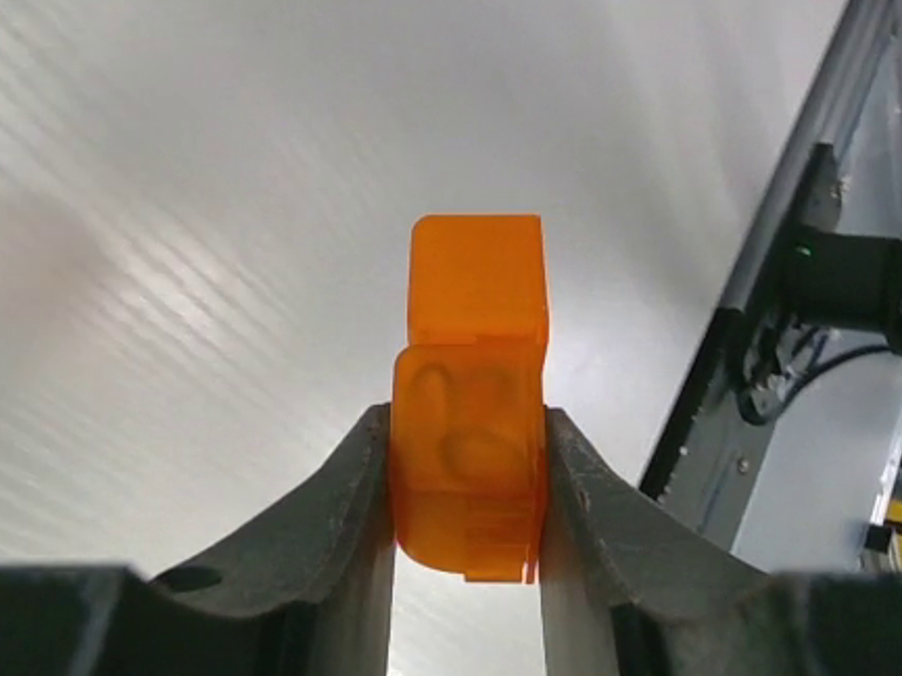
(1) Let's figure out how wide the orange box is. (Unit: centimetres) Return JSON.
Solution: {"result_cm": 2.3}
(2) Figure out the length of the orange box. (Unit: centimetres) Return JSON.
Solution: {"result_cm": 6.2}
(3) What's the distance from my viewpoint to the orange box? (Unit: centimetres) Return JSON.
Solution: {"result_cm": 12.1}
